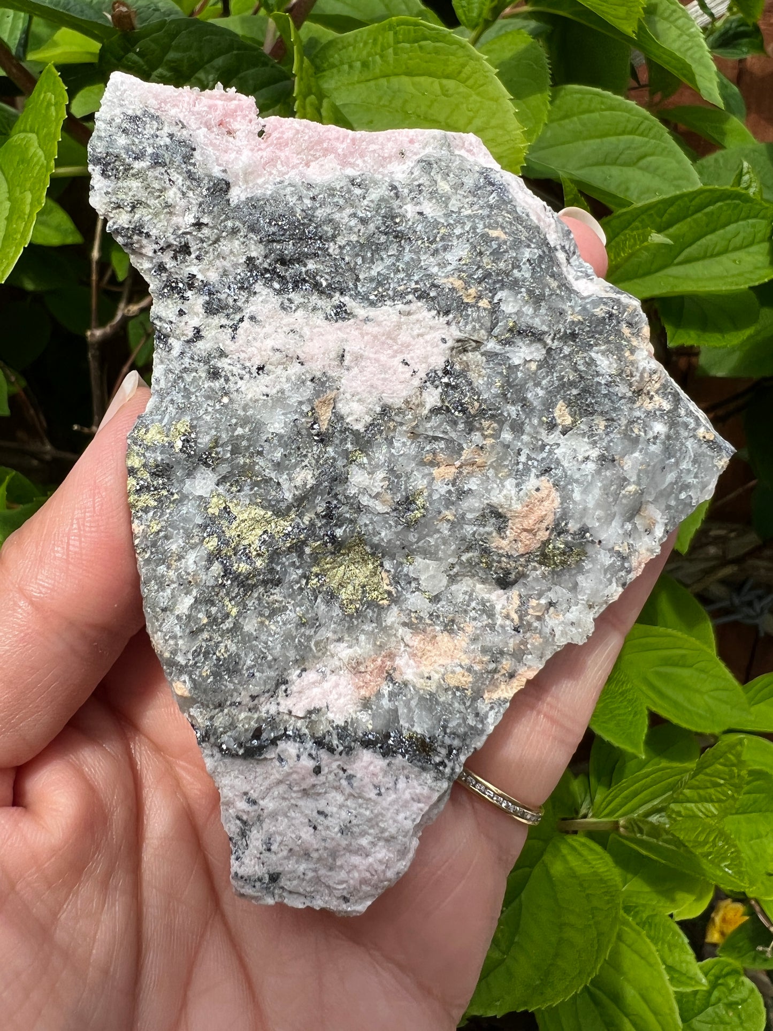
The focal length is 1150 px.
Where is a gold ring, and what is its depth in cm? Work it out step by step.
Pixel: (499, 798)
Opposite edges: (459, 774), (538, 822)
Apparent size = √((538 − 459)² + (822 − 774)²) = 92 px
Real size ≈ 1.5 cm
Distance from the camera = focal length × real size ÷ apparent size = 1150 × 1.5 ÷ 92 = 18.8 cm
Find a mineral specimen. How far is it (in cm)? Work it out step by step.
Pixel: (368, 464)
Opposite edges: (343, 130), (399, 872)
Apparent size = √((399 − 343)² + (872 − 130)²) = 744 px
Real size ≈ 10.8 cm
Distance from the camera = focal length × real size ÷ apparent size = 1150 × 10.8 ÷ 744 = 16.7 cm
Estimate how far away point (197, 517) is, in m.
0.165
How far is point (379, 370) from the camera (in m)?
0.168
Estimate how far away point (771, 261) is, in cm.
19.9
